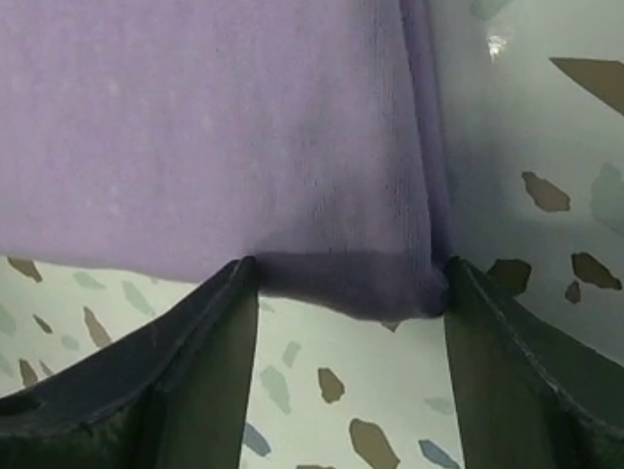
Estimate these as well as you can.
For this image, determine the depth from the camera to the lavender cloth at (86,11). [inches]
6.4 inches
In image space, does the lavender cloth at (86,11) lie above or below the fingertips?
above
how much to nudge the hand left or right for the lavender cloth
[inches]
2.4 inches to the left
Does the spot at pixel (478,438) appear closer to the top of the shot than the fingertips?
no
